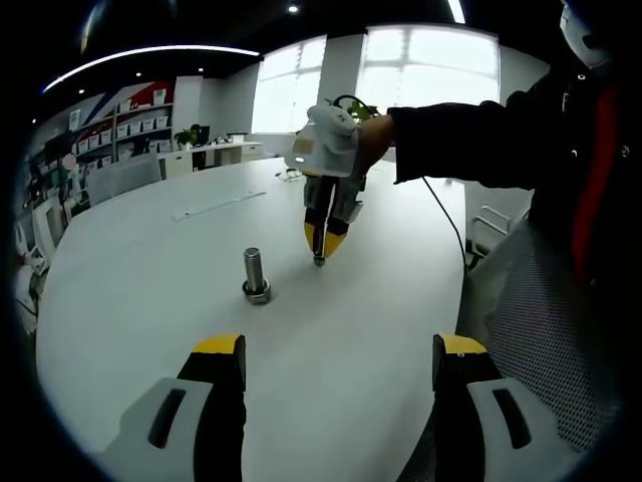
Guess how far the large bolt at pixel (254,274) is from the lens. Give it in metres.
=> Approximately 0.226 metres.
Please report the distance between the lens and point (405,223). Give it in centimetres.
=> Approximately 53.8 centimetres.
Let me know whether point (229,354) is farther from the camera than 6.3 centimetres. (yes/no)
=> Yes.
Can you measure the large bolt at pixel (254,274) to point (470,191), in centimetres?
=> Approximately 236.7 centimetres.
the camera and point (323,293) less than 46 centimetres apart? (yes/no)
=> Yes.
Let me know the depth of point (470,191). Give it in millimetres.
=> Approximately 1890 millimetres.
